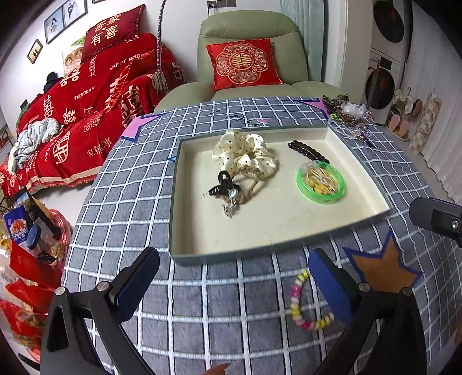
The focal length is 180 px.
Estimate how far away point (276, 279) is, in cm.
17.3
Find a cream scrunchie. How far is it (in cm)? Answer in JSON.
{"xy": [234, 150], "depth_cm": 25.8}
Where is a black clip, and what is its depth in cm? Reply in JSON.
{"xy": [222, 189], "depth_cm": 23.2}
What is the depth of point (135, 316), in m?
0.149
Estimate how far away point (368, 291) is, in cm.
5.8
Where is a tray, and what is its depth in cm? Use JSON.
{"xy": [278, 219], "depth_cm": 21.8}
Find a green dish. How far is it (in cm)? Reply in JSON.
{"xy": [320, 198], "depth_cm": 22.4}
